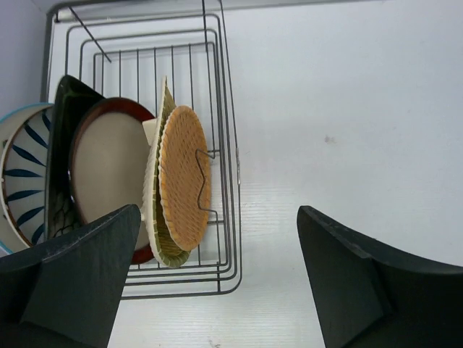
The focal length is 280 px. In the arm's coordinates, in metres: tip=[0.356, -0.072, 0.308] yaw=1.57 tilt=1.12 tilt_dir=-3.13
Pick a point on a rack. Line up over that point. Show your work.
Rack: at (234, 217)
Going straight down, the gripper lands at: (231, 233)
Offset right in the image ≈ 0.005 m
Offset up in the image ≈ 0.024 m
Image right, in the arm's axes = (cos(yaw), sin(yaw)) = (cos(1.57), sin(1.57)) = (0.001, 1.000)
Image up, in the arm's axes = (-sin(yaw), cos(yaw)) = (-1.000, 0.001)
Move = offset right × image right + offset up × image up = 0.005 × (0.001, 1.000) + 0.024 × (-1.000, 0.001) = (-0.024, 0.005) m
New position = tip + move = (0.356, -0.072) + (-0.024, 0.005) = (0.332, -0.067) m
Length of the move = √((-0.024)² + 0.005²) = 0.025 m
Lined up to begin with (within 0.02 m)? 0.025 ≥ 0.02, so no
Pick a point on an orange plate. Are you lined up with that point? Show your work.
Orange plate: at (184, 177)
Going straight down, the gripper lands at: (231, 233)
Offset right in the image ≈ -0.053 m
Offset up in the image ≈ 0.061 m
Image right, in the arm's axes = (cos(yaw), sin(yaw)) = (cos(1.57), sin(1.57)) = (0.001, 1.000)
Image up, in the arm's axes = (-sin(yaw), cos(yaw)) = (-1.000, 0.001)
Move = offset right × image right + offset up × image up = -0.053 × (0.001, 1.000) + 0.061 × (-1.000, 0.001) = (-0.061, -0.053) m
New position = tip + move = (0.356, -0.072) + (-0.061, -0.053) = (0.295, -0.125) m
Length of the move = √((-0.061)² + (-0.053)²) = 0.081 m
Lined up (within 0.02 m)? 0.081 ≥ 0.02, so no
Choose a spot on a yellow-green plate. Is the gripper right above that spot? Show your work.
Yellow-green plate: at (164, 243)
Going straight down, the gripper lands at: (231, 233)
Offset right in the image ≈ -0.067 m
Offset up in the image ≈ -0.016 m
Image right, in the arm's axes = (cos(yaw), sin(yaw)) = (cos(1.57), sin(1.57)) = (0.001, 1.000)
Image up, in the arm's axes = (-sin(yaw), cos(yaw)) = (-1.000, 0.001)
Move = offset right × image right + offset up × image up = -0.067 × (0.001, 1.000) + (-0.016) × (-1.000, 0.001) = (0.016, -0.067) m
New position = tip + move = (0.356, -0.072) + (0.016, -0.067) = (0.372, -0.139) m
Length of the move = √(0.016² + (-0.067)²) = 0.069 m
Lined up (within 0.02 m)? 0.069 ≥ 0.02, so no
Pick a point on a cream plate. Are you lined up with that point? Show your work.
Cream plate: at (108, 170)
Going straight down, the gripper lands at: (231, 233)
Offset right in the image ≈ -0.136 m
Offset up in the image ≈ 0.063 m
Image right, in the arm's axes = (cos(yaw), sin(yaw)) = (cos(1.57), sin(1.57)) = (0.001, 1.000)
Image up, in the arm's axes = (-sin(yaw), cos(yaw)) = (-1.000, 0.001)
Move = offset right × image right + offset up × image up = -0.136 × (0.001, 1.000) + 0.063 × (-1.000, 0.001) = (-0.063, -0.136) m
New position = tip + move = (0.356, -0.072) + (-0.063, -0.136) = (0.293, -0.208) m
Length of the move = √((-0.063)² + (-0.136)²) = 0.150 m
Lined up (within 0.02 m)? 0.150 ≥ 0.02, so no
